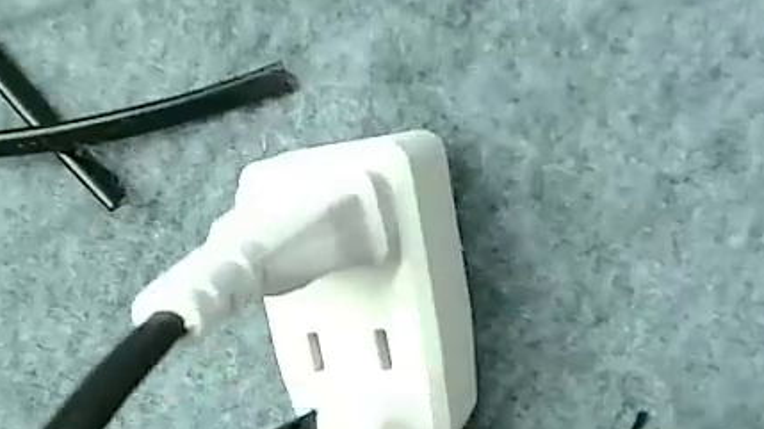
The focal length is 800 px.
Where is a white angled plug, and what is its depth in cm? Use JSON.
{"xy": [337, 232], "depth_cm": 11.2}
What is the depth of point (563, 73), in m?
0.130
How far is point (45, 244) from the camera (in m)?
0.156
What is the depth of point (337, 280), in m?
0.129
